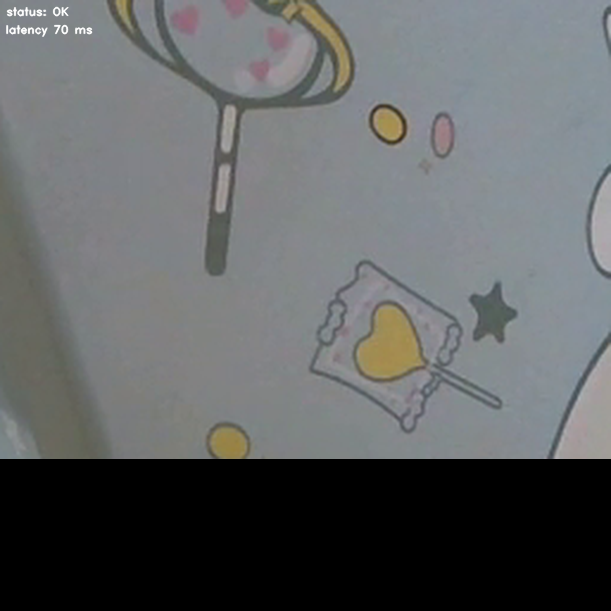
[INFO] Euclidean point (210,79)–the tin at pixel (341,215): 1.7cm.
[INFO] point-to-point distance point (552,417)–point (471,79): 3.5cm.
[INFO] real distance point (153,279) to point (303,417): 1.8cm.
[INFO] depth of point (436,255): 8.9cm.
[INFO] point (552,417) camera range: 9.8cm.
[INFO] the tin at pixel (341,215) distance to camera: 8.3cm.
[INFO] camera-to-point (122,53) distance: 7.1cm.
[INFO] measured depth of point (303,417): 7.8cm.
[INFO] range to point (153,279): 7.1cm.
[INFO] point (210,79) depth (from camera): 7.5cm.
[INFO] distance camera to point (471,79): 9.0cm.
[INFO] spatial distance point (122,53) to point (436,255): 3.5cm.
